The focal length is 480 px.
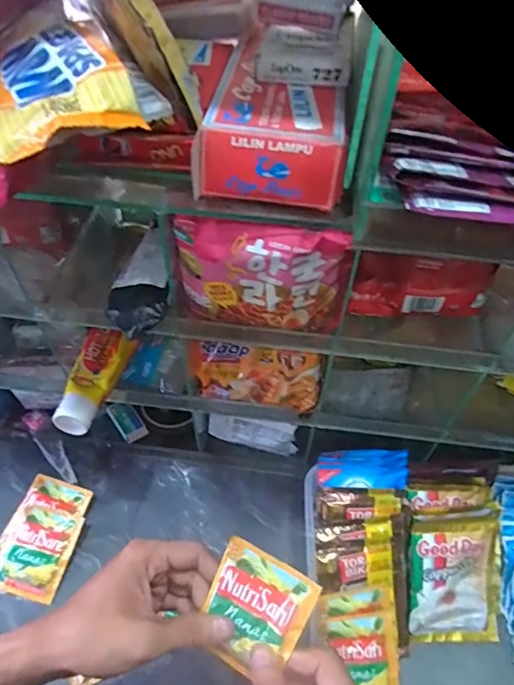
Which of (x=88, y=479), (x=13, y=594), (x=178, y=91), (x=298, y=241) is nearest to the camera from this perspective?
(x=178, y=91)

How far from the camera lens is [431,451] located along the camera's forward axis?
518mm

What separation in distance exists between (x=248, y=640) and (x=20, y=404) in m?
0.428

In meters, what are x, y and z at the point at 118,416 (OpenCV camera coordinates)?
(-0.175, 0.094, 0.599)

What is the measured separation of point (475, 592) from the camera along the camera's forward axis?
1.586ft

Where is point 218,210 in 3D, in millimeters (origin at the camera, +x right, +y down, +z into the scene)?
(-26, -88, 318)

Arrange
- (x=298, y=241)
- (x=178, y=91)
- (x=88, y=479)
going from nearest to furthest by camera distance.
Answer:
(x=178, y=91) < (x=298, y=241) < (x=88, y=479)

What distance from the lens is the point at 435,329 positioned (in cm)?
49.9

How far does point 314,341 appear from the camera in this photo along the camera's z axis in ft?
1.333

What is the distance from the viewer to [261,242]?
0.325 m

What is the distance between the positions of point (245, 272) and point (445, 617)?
410 mm

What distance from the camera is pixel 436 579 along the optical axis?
470mm

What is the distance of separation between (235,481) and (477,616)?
0.293 m

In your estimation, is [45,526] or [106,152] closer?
[106,152]

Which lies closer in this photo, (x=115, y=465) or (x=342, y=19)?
(x=342, y=19)

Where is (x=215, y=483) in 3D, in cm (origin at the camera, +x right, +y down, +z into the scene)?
(-5.2, 17.5, 58.8)

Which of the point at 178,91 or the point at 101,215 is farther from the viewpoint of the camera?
the point at 101,215

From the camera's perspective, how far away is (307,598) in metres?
0.339

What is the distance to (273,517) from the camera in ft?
1.865

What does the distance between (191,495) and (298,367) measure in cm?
24.1

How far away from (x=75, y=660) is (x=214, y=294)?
272mm

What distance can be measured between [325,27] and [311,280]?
0.604 feet

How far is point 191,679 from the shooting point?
1.496ft
